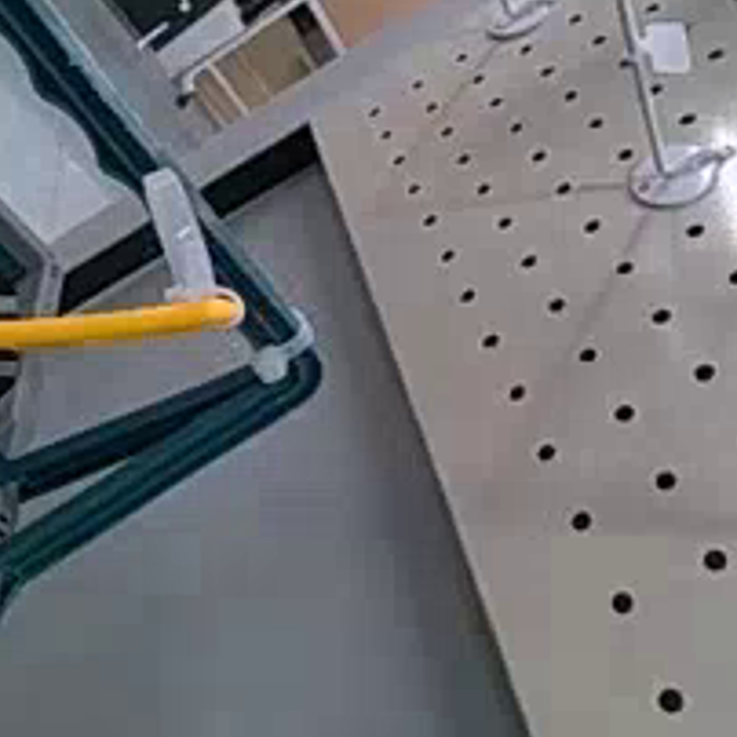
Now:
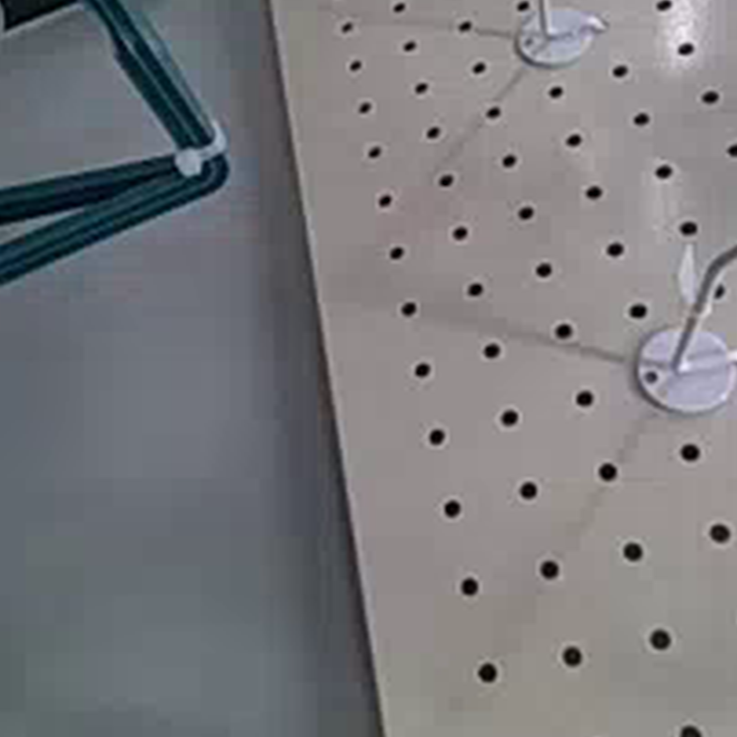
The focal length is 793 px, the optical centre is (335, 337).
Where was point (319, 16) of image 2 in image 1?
[397, 217]
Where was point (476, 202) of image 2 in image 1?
[633, 372]
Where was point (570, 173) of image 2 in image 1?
out of view
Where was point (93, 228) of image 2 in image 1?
[165, 468]
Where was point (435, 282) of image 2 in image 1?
[608, 480]
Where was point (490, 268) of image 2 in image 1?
[678, 449]
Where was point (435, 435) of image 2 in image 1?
[669, 698]
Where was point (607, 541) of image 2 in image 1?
out of view
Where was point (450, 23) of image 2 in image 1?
[545, 190]
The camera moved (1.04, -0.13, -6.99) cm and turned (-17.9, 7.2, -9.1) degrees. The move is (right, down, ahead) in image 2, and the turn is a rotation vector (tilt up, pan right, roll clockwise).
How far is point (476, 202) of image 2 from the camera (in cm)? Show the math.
Match in image 1: (633, 372)
Lens distortion: small
Without the rotation = (633, 372) rotated by (17.9, -7.2, 9.1) degrees = (540, 163)
Shift in x = 540 - 476 = 64 px
Pixels from centre = 540 - 335 = 205 px
Depth = (focal length * move right - pixels from centre * move ahead) / shift = (793 * 1.04 - 205 * (-6.99)) / 64 = (824.72 - (-1432.95)) / 64 = 2257.67 / 64 = 35.3 cm
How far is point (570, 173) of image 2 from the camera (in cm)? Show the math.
Match in image 1: out of view, so can't triangulate
Depth ≈ 33.8 cm
